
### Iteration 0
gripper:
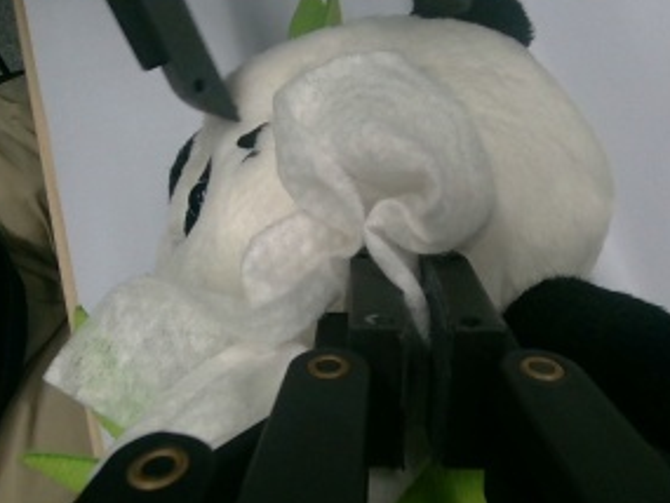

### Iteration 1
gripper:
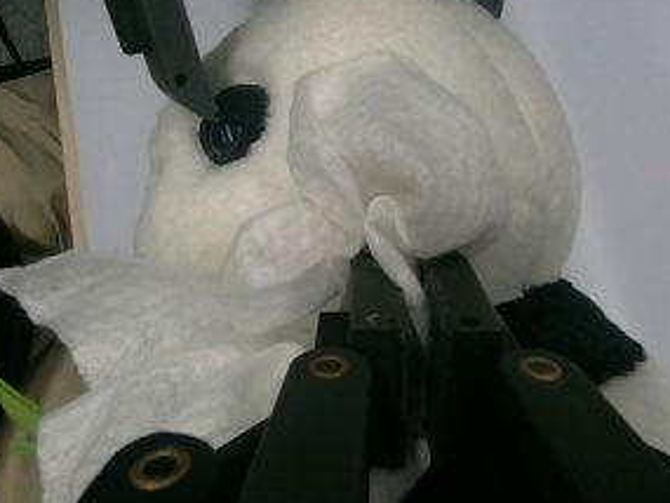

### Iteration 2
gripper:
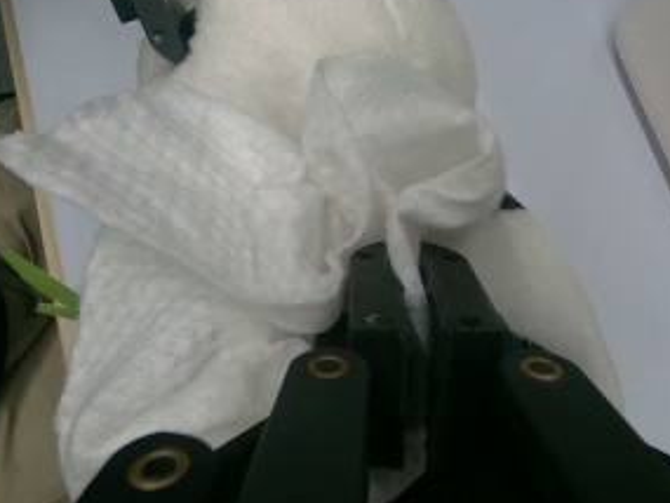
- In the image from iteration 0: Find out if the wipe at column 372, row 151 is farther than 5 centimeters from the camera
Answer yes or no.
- yes
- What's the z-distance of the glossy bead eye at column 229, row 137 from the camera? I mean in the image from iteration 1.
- Around 13 centimeters.
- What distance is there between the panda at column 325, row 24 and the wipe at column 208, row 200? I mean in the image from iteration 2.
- The distance is about 6 centimeters.
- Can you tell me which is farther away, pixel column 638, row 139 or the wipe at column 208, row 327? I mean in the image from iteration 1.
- I'd go with pixel column 638, row 139.
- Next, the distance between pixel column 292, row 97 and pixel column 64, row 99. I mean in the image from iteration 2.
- I get 19 centimeters.
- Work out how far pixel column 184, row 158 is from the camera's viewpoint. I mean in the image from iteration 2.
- Around 13 centimeters.
